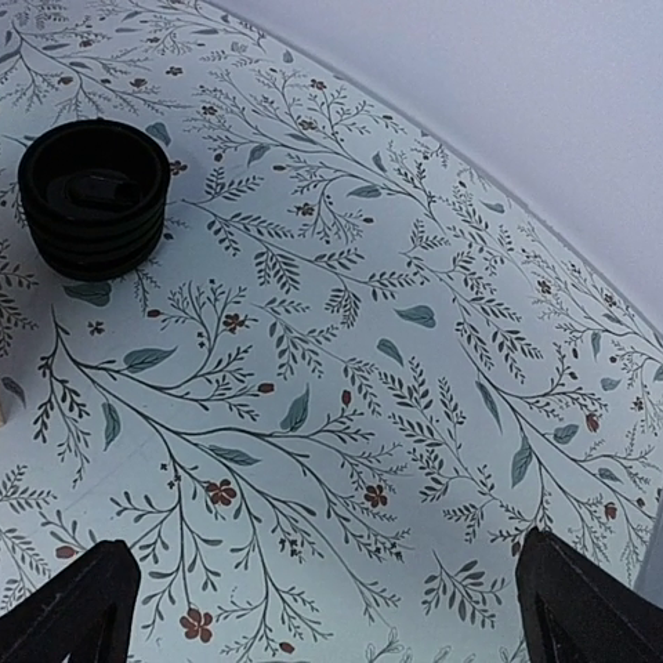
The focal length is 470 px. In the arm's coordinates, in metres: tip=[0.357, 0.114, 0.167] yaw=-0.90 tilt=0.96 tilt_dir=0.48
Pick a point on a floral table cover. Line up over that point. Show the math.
Floral table cover: pixel (361, 379)
Where the gripper would land: (247, 564)
Error right in the picture ≈ 0.069 m
Error up in the picture ≈ 0.115 m
Picture right, in the arm's axes = (cos(yaw), sin(yaw)) = (cos(-0.90), sin(-0.90)) = (0.622, -0.783)
Picture up, in the arm's axes = (-sin(yaw), cos(yaw)) = (0.783, 0.622)
Move = error right * picture right + error up * picture up = 0.069 * (0.622, -0.783) + 0.115 * (0.783, 0.622) = (0.133, 0.018) m
Goal = tip + move = (0.357, 0.114) + (0.133, 0.018) = (0.490, 0.132) m
Distance to move = sqrt(0.133^2 + 0.018^2) = 0.134 m
Already lined up (within 0.02 m)? 0.134 >= 0.02, so no
